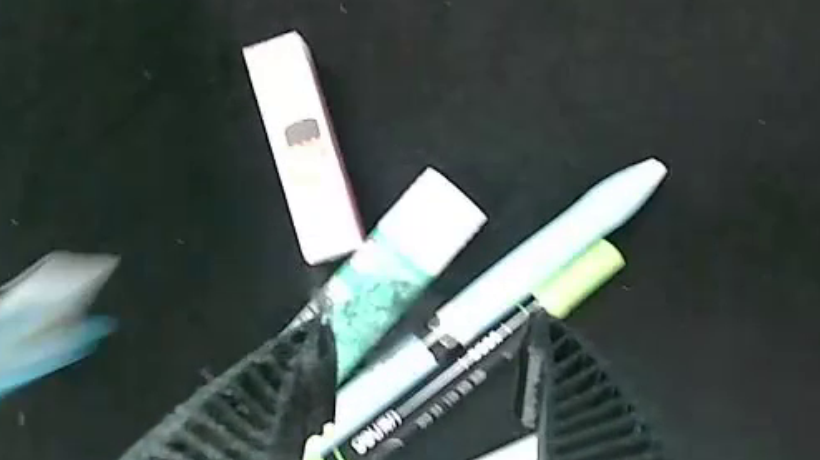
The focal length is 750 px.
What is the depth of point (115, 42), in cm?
22.3
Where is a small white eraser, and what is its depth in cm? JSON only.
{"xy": [294, 115], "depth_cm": 20.5}
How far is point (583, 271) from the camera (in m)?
0.214
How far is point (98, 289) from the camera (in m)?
0.225
